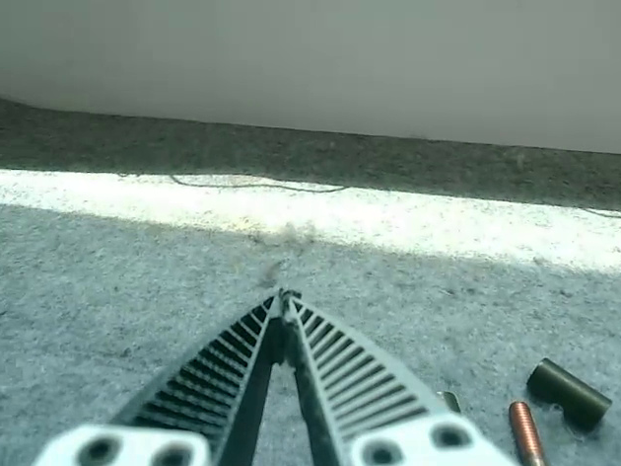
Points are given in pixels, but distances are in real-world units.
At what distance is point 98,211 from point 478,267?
11.48 inches

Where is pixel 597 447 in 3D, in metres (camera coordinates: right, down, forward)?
(0.137, 0.102, 0.211)

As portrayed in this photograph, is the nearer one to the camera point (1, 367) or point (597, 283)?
point (1, 367)

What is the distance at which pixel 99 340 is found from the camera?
0.257 m

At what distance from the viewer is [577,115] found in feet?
1.375

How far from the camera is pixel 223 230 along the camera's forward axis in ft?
1.103

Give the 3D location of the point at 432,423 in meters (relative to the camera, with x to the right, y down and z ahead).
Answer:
(0.021, 0.033, 0.078)

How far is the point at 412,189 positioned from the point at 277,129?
0.165m

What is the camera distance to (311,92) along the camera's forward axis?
1.461ft

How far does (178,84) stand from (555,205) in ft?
1.229

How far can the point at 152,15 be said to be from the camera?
424 mm

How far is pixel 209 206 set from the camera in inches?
14.22

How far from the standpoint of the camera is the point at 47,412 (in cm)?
22.3

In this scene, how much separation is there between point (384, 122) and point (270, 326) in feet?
1.211

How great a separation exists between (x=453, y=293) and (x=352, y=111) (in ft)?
0.773

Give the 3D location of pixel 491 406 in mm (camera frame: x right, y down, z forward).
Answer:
(92, 88, 227)

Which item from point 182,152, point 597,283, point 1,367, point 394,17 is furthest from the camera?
point 182,152

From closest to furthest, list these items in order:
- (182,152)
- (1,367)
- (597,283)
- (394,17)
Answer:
(1,367) < (597,283) < (394,17) < (182,152)

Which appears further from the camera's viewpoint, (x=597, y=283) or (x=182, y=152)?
(x=182, y=152)

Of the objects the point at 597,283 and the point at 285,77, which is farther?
the point at 285,77

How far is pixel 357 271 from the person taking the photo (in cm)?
30.2

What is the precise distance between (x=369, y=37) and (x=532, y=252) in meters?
0.236

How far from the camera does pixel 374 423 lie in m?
0.082
